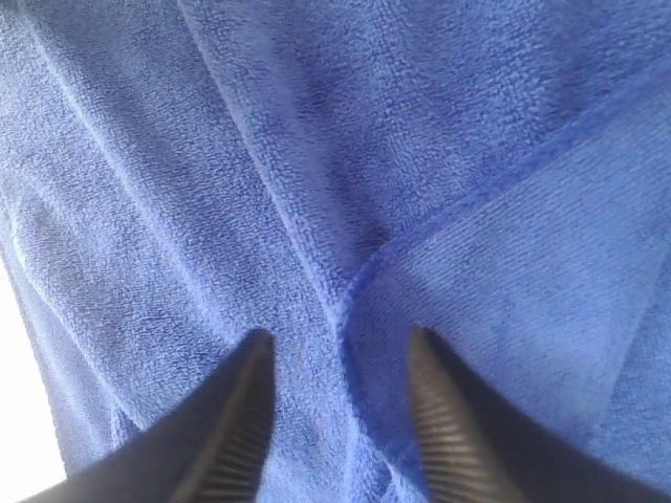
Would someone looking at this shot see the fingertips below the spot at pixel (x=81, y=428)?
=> no
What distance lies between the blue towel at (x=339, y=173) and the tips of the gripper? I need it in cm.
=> 5.1
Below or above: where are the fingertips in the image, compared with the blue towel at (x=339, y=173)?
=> below
